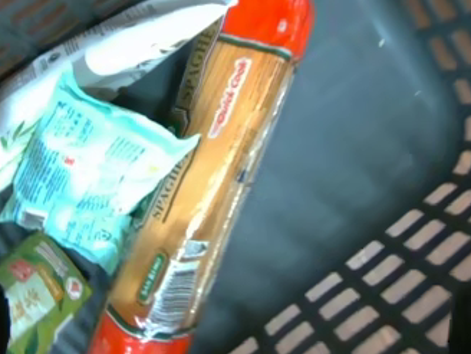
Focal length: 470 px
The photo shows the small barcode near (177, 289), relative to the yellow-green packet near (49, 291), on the right.
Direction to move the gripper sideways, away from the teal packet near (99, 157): right.
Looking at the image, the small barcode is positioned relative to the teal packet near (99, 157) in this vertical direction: down.
